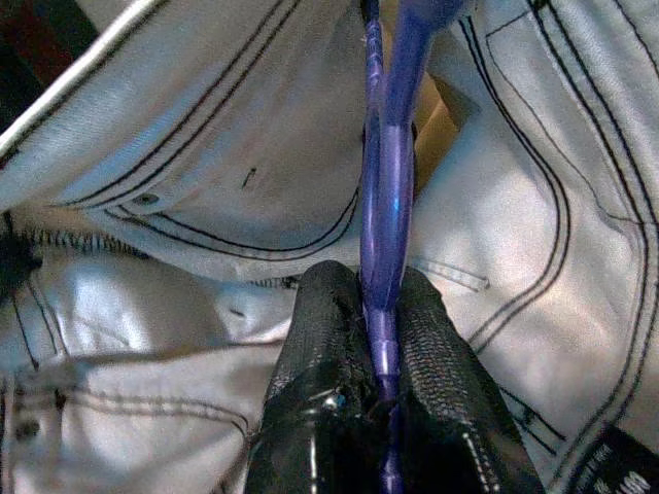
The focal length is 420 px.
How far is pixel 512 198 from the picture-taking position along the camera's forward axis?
0.206m

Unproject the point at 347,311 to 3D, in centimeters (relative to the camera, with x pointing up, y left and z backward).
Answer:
(-1.2, -0.3, -7.4)

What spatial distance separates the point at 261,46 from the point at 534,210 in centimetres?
14.6

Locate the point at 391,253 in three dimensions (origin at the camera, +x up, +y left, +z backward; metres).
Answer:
(-0.002, -0.010, -0.070)

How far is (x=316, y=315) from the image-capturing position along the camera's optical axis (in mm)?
72

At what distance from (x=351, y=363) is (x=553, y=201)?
0.506 ft

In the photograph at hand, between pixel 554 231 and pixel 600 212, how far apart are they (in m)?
0.030

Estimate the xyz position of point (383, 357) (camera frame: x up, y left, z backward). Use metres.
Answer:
(-0.019, -0.009, -0.070)

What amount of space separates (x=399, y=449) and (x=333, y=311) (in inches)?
0.95

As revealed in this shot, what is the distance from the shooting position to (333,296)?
0.249 ft

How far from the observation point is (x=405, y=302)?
0.076 m

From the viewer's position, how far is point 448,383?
0.198 feet

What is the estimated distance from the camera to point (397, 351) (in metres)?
0.071

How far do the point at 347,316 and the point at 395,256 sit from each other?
0.013 meters

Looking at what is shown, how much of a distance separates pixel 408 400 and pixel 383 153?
1.53 inches

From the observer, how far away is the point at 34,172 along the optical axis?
0.294 feet

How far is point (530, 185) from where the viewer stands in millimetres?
198

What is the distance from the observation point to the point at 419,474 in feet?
0.193
